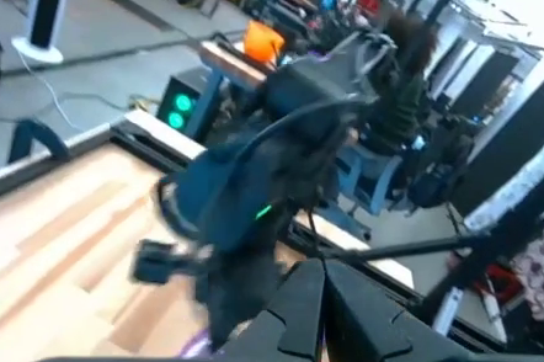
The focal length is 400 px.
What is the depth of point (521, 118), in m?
3.719
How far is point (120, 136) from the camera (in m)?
0.784
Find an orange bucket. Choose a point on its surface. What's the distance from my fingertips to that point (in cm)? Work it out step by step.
Where the fingertips would meet: pixel (326, 280), depth ≈ 11.0 cm
Orange bucket: pixel (264, 41), depth ≈ 190.5 cm
Forward = object depth − fingertip depth = 190.5 − 11.0 = 179.5 cm
Right of the fingertips ≈ -13.2 cm
Down from the fingertips ≈ -82.9 cm
Distance = √(forward² + right² + down²) = √(179.5² + (-13.2)² + (-82.9)²) = 198.2 cm
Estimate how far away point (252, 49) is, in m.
1.912
